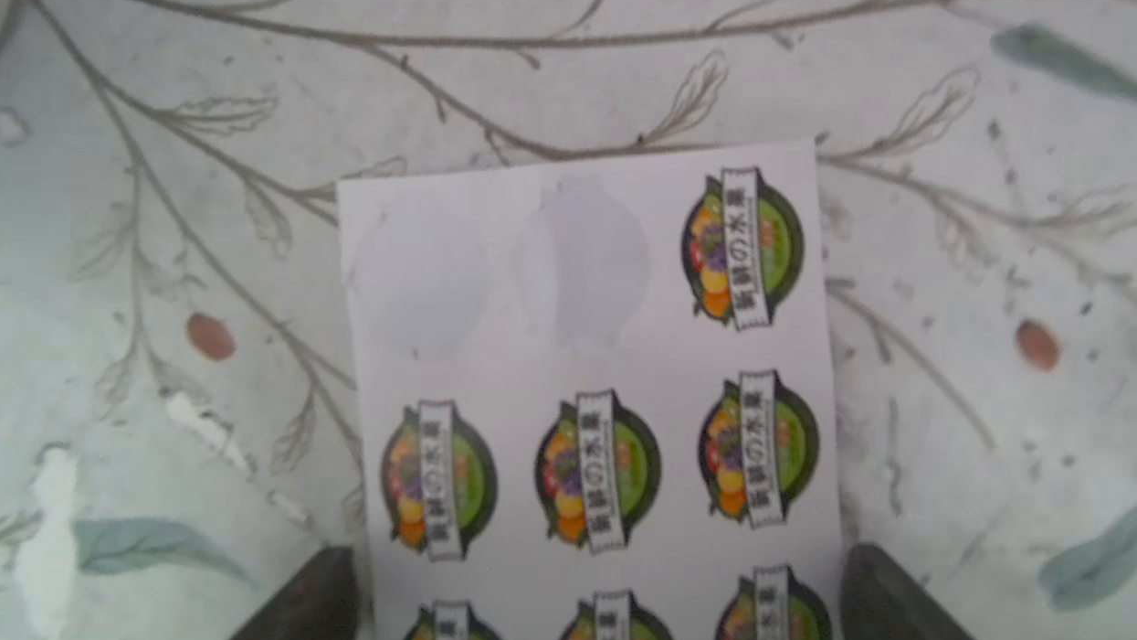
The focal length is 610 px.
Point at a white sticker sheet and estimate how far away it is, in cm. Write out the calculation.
Position in the image: (584, 428)
Edge pixels: (368, 503), (837, 462)
Size in the image = √((837 − 368)² + (503 − 462)²) = 471 px
True size ≈ 7.2 cm
Depth = focal length × true size ÷ size in the image = 610 × 7.2 ÷ 471 = 9.3 cm
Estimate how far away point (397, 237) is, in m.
0.093
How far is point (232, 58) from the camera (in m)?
0.093
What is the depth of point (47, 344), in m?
0.094
